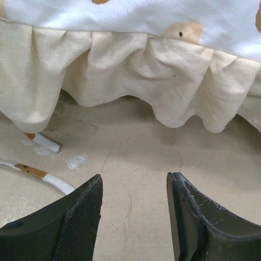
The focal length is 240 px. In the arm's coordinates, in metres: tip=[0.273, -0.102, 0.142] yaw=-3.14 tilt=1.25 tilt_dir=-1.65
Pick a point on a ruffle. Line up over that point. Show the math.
Ruffle: at (179, 85)
Spot straight below the gripper: (114, 204)
Offset right in the image ≈ 0.038 m
Offset up in the image ≈ 0.087 m
Image right, in the arm's axes = (cos(yaw), sin(yaw)) = (cos(-3.14), sin(-3.14)) = (-1.000, -0.002)
Image up, in the arm's axes = (-sin(yaw), cos(yaw)) = (0.002, -1.000)
Move = offset right × image right + offset up × image up = 0.038 × (-1.000, -0.002) + 0.087 × (0.002, -1.000) = (-0.038, -0.087) m
Target = tip + move = (0.273, -0.102) + (-0.038, -0.087) = (0.235, -0.189) m
Distance to move = √((-0.038)² + (-0.087)²) = 0.095 m
Lined up before the move (within 0.02 m)? 0.095 ≥ 0.02, so no
